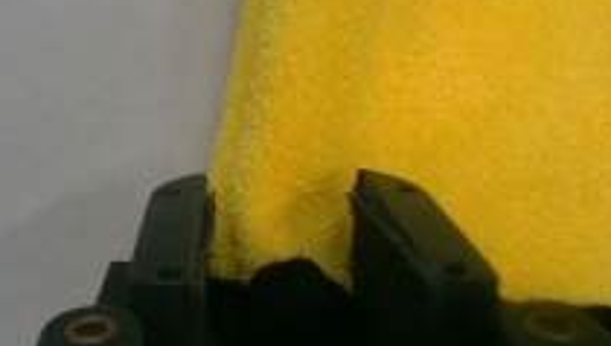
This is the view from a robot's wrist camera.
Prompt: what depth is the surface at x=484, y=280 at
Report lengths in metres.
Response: ~0.072 m

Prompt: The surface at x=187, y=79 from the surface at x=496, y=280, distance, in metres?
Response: ~0.078 m

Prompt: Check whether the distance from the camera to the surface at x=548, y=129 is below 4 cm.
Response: nope

